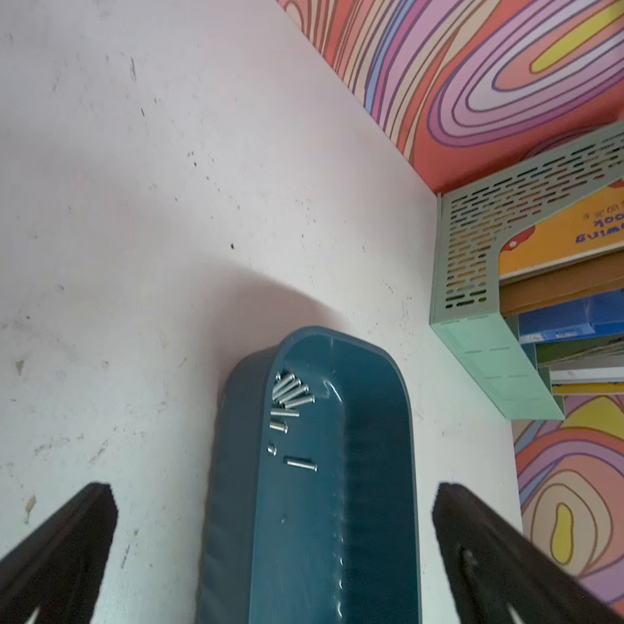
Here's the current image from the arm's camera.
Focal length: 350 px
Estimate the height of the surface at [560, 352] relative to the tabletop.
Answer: about 114 millimetres
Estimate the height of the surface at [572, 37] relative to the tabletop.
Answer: about 216 millimetres
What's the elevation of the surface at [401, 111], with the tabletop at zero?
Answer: about 22 millimetres
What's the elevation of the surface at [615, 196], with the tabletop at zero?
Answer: about 215 millimetres
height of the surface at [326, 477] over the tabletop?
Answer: about 0 millimetres
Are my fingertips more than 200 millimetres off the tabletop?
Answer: no
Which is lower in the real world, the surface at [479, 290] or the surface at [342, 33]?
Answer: the surface at [342, 33]
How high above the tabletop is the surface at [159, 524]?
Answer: about 0 millimetres
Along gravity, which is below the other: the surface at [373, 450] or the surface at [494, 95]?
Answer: the surface at [373, 450]
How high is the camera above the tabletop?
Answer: about 212 millimetres
